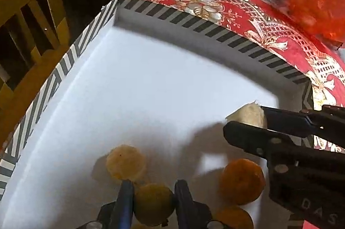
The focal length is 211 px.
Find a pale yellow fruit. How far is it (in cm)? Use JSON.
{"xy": [126, 162], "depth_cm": 14.3}
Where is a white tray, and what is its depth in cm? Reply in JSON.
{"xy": [143, 80], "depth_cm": 18.6}
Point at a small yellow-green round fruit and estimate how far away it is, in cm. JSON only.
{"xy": [154, 204], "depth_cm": 10.8}
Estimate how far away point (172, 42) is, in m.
0.20
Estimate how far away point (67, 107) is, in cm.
16.8
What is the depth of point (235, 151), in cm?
17.5
